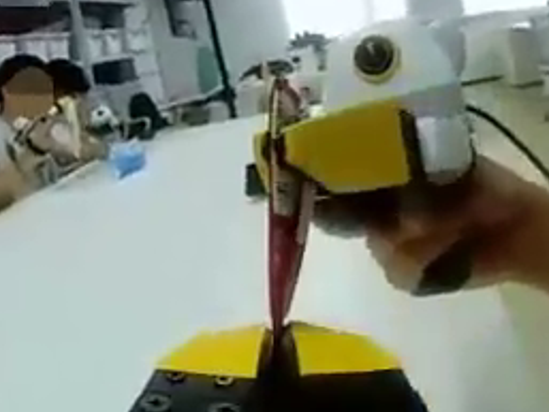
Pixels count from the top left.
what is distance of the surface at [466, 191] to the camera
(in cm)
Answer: 23.4 cm
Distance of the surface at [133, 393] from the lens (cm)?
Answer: 41.6 cm
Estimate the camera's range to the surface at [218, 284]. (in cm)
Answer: 60.2 cm
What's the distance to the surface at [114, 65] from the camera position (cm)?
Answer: 377.0 cm
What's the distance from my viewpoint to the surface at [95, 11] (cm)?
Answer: 356.4 cm
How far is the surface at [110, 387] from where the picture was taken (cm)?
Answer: 42.8 cm
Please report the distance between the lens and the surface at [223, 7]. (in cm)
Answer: 461.2 cm
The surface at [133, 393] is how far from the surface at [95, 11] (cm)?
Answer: 396.2 cm
